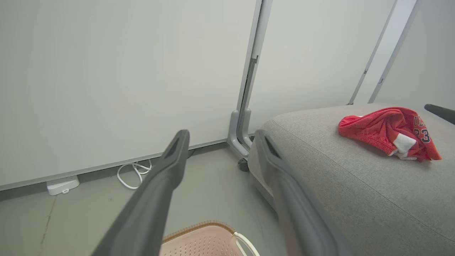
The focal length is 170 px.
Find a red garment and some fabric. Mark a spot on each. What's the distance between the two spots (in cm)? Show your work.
Red garment: pixel (391, 128), depth ≈ 40.0 cm
Fabric: pixel (386, 196), depth ≈ 33.4 cm
Gap across the image ≈ 15.2 cm
Depth gap = 40.0 - 33.4 = 6.6 cm
Distance = sqrt(gap across the image^2 + depth gap^2) = sqrt(15.2^2 + 6.6^2) = 16.6 cm
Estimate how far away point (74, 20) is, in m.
0.432
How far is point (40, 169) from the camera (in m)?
0.546
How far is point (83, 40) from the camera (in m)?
0.459
